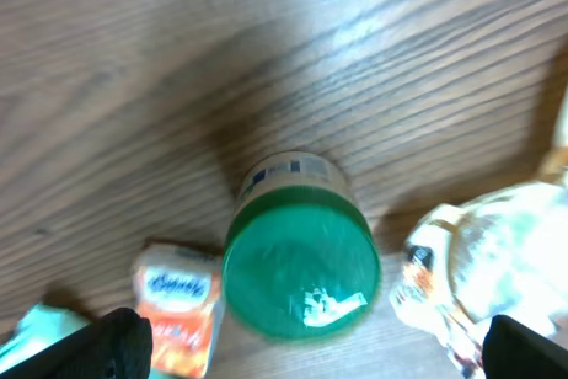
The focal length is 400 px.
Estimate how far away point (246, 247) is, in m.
0.15
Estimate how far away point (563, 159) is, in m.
0.20
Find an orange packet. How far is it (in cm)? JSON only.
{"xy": [177, 271], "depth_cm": 22.0}
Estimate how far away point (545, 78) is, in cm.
22.3
